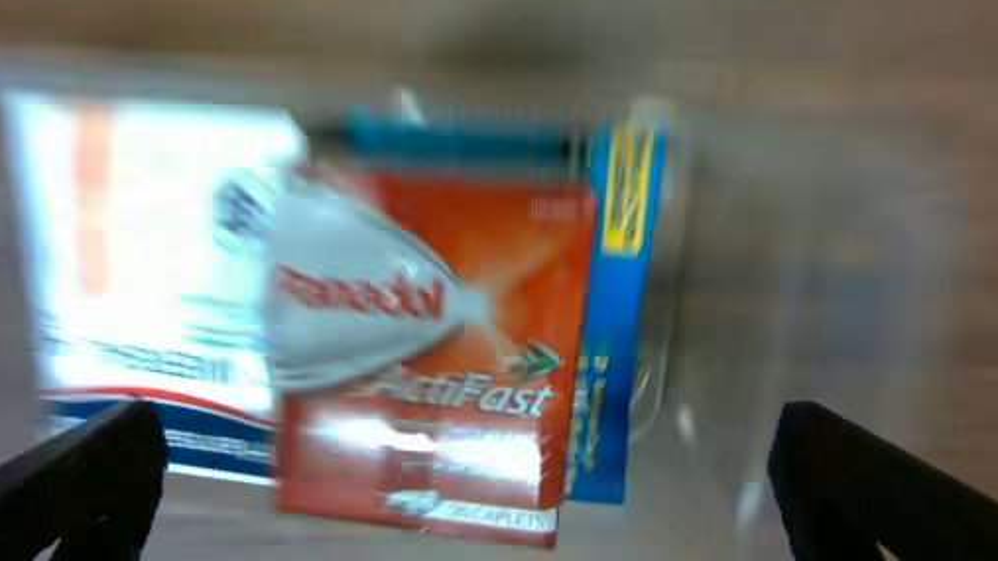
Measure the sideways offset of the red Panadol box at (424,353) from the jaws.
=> 0.3 in left
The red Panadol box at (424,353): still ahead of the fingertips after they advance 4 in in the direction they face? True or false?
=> False
